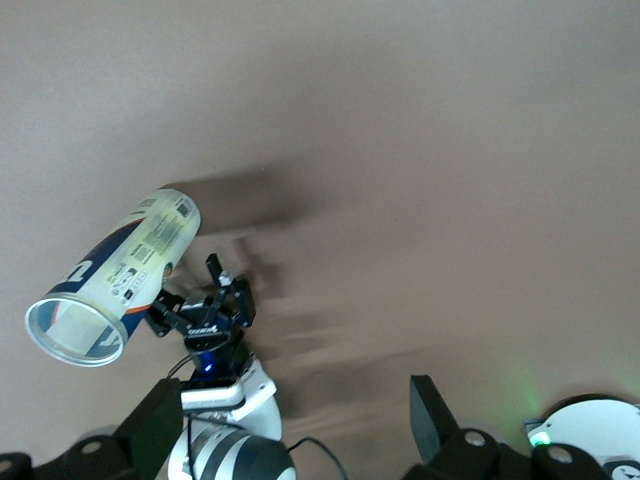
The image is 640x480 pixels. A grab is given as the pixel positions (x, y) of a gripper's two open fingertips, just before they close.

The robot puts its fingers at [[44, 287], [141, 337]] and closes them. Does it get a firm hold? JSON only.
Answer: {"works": true}

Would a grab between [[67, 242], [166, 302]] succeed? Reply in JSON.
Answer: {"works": false, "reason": "slips"}

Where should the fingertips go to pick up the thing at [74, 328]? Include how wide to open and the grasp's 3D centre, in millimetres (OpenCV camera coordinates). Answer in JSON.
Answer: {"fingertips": [[47, 280], [139, 339]], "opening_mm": 90, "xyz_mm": [-198, 61, 335]}

